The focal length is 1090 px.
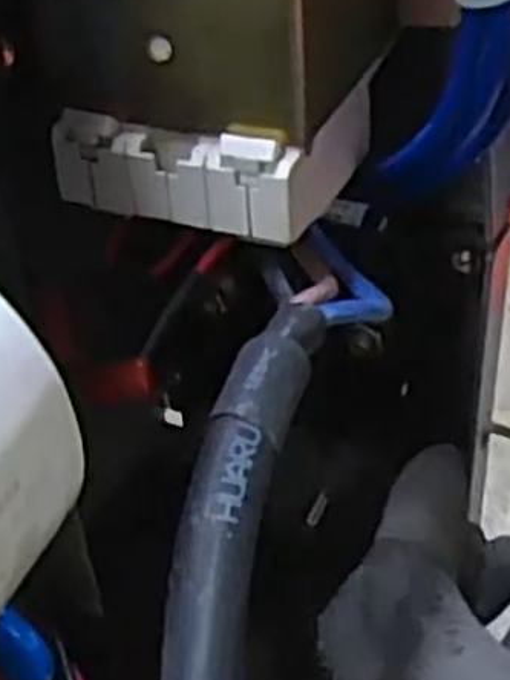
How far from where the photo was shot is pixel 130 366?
238 mm

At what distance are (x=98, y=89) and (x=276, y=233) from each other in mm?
45

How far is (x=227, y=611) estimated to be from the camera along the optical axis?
157 mm

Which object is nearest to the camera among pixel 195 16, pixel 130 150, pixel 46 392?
pixel 46 392

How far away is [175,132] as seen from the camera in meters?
0.22

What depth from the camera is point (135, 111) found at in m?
0.22

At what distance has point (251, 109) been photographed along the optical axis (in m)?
0.21

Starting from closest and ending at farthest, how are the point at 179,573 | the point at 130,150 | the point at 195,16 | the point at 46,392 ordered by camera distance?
the point at 46,392 → the point at 179,573 → the point at 195,16 → the point at 130,150

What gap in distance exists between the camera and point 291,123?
207 millimetres

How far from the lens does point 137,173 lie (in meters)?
0.22

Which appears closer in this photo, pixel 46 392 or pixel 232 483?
pixel 46 392

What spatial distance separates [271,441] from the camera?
17.5cm

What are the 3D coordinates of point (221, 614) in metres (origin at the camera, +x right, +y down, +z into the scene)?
(-0.005, 0.039, 0.156)

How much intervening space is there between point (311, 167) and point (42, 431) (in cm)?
9.7

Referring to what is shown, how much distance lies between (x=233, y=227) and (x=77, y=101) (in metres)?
0.04

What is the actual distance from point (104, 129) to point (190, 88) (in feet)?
0.07

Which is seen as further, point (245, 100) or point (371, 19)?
point (371, 19)

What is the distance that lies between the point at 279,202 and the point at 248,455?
60 millimetres

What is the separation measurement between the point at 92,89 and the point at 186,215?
3.1cm

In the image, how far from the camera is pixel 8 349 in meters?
0.13

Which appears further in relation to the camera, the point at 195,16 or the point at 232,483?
the point at 195,16

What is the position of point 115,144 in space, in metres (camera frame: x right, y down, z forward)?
(-0.028, -0.039, 0.219)

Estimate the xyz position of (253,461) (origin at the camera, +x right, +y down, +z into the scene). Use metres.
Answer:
(0.000, 0.019, 0.170)
